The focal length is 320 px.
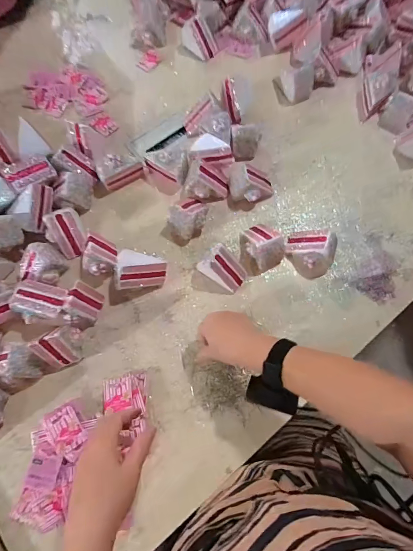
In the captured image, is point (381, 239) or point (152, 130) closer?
point (381, 239)

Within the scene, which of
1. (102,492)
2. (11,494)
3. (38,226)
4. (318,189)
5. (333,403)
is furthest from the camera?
(318,189)

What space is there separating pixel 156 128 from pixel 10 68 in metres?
0.386

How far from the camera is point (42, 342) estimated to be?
495mm

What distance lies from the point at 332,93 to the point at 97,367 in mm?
797

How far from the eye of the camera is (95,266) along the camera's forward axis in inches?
22.39

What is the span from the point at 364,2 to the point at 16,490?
1.234m

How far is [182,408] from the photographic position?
0.541 meters

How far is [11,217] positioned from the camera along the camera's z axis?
579mm

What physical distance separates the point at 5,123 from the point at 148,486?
0.759 metres

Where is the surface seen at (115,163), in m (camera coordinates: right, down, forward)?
(-0.176, -0.216, 0.620)

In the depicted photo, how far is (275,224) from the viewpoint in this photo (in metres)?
0.635

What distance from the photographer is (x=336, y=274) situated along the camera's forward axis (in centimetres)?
61.2

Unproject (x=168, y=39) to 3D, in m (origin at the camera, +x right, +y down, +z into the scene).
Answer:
(-0.096, -0.596, 0.804)

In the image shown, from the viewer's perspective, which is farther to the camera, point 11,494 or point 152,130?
point 152,130

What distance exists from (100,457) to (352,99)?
0.848 m

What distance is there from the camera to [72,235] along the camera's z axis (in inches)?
23.66

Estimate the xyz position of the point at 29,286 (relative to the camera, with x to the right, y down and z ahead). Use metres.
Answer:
(-0.296, 0.019, 0.542)

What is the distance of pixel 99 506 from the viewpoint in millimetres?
316

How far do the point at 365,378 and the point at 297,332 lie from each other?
26.0cm

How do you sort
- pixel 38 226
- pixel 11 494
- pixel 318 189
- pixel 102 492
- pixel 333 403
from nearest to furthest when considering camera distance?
pixel 102 492 → pixel 333 403 → pixel 11 494 → pixel 38 226 → pixel 318 189

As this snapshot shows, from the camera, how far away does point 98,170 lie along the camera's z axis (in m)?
0.631

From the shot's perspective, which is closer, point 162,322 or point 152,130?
point 162,322
